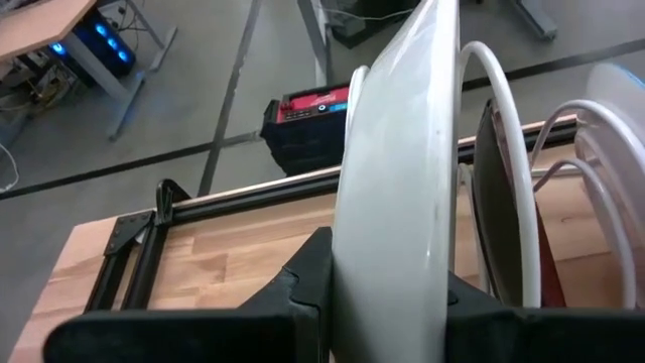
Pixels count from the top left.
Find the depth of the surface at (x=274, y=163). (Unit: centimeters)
Its depth is about 164.6 cm.
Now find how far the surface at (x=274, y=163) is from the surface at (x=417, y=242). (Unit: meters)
Best guess: 1.610 m.
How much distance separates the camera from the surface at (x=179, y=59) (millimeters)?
I'd estimate 2643 mm.
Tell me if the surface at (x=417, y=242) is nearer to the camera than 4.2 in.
Yes.
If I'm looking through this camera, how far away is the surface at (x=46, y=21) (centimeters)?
Looks like 186.8 cm.
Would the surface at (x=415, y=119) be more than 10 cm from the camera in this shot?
No.
